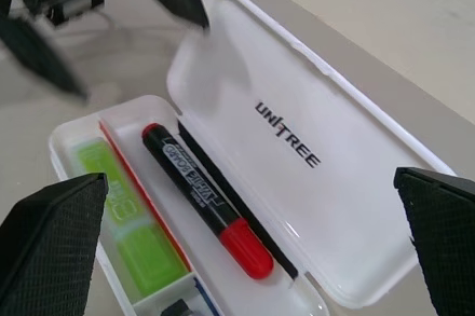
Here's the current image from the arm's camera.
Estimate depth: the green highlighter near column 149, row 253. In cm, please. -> ~23 centimeters
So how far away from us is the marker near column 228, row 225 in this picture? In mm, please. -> ~238 millimeters
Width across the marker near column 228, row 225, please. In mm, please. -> ~16 millimeters
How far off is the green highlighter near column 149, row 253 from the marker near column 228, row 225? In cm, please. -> ~5 centimeters
